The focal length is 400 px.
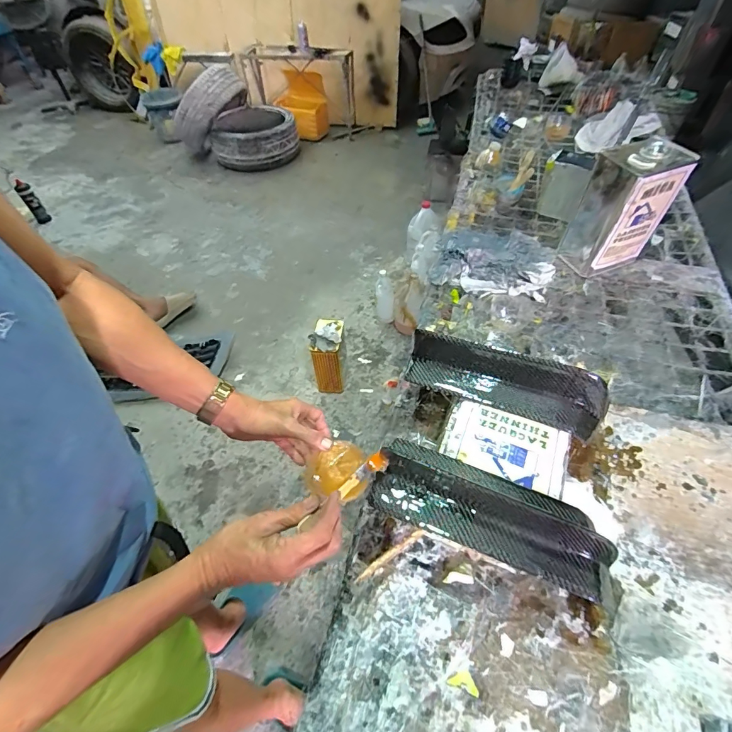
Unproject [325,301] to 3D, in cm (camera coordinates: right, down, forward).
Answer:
(-19.4, -31.4, 190.8)

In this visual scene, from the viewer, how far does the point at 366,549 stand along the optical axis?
1.815 feet

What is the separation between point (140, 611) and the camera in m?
0.350

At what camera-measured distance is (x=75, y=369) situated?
34.1cm

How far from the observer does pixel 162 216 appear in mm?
2433

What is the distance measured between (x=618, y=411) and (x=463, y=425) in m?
0.317

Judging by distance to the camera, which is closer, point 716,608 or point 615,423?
point 716,608

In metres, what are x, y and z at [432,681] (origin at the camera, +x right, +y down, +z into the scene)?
(0.072, 0.342, 0.462)

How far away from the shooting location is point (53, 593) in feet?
1.108

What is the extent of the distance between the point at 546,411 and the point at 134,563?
527 millimetres

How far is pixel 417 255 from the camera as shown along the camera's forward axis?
1.798 meters

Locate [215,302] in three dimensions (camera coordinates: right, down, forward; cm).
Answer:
(-70.4, -30.6, 188.4)

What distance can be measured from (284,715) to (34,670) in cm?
82.6

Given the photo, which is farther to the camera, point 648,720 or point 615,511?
point 615,511

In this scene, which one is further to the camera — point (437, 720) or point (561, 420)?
point (561, 420)

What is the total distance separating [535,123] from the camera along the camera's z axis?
52.76 inches

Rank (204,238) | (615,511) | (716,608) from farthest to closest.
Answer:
(204,238) → (615,511) → (716,608)

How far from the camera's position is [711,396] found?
2.244ft

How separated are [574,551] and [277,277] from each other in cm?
187.1

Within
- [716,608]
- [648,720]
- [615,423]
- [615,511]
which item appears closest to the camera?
[648,720]

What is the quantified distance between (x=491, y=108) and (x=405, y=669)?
165.7 cm

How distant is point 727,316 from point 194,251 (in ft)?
7.413

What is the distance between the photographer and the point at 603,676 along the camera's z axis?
1.530 feet
